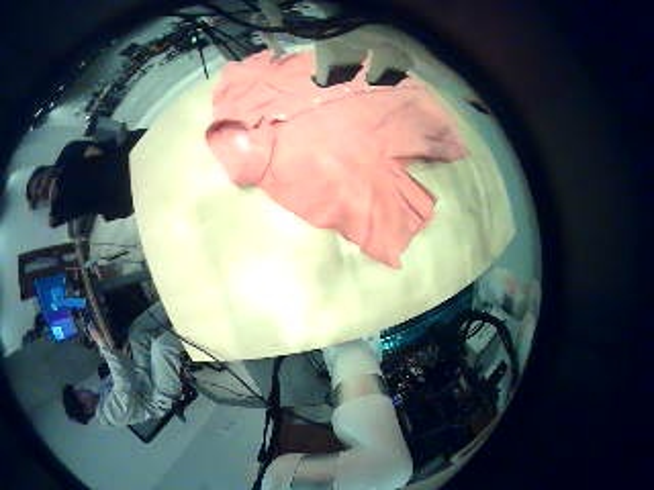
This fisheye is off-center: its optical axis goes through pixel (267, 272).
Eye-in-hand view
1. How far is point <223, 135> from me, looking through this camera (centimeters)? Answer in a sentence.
The distance between the camera and point <223, 135> comes out to 24cm.
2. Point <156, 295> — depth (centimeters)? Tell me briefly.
In camera coordinates, point <156, 295> has a depth of 153cm.
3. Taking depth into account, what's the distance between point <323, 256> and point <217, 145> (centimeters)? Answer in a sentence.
The vector from point <323, 256> to point <217, 145> has a length of 30cm.
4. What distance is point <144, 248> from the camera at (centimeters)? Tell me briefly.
The depth of point <144, 248> is 37cm.
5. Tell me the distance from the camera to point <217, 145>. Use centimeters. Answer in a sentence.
From where the picture was taken, point <217, 145> is about 24cm away.
